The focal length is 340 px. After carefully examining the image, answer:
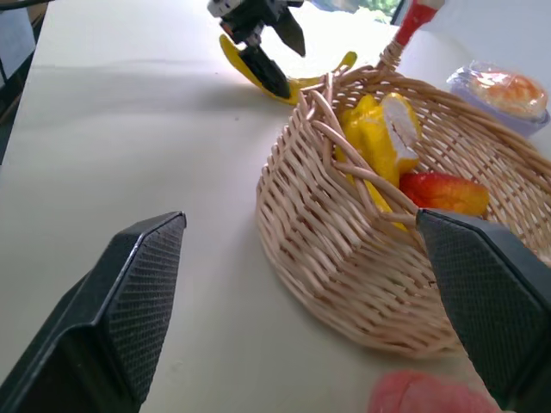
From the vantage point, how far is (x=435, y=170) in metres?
0.310

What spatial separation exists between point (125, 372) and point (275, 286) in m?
0.171

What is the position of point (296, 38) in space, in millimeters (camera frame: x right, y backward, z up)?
(28, -369, 184)

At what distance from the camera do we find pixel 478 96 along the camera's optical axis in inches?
17.59

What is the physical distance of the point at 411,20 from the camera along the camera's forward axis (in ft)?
0.761

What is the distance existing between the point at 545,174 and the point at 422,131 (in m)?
0.098

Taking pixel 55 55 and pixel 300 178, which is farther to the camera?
pixel 55 55

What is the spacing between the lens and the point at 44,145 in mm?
269

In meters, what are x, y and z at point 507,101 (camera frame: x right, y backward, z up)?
(0.311, -0.442, 0.138)

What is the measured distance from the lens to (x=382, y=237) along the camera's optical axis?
0.508 feet

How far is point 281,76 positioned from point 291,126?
0.562ft

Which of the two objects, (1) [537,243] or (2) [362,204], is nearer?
(2) [362,204]

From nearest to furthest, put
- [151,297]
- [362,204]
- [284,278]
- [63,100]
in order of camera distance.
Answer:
[151,297], [362,204], [284,278], [63,100]

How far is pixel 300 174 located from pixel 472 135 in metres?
0.180

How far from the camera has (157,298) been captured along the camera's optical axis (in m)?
0.077

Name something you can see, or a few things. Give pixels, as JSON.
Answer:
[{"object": "peach", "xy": [421, 397]}]

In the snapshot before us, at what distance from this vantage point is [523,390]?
0.062 m

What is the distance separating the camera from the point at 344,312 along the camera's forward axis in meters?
0.194
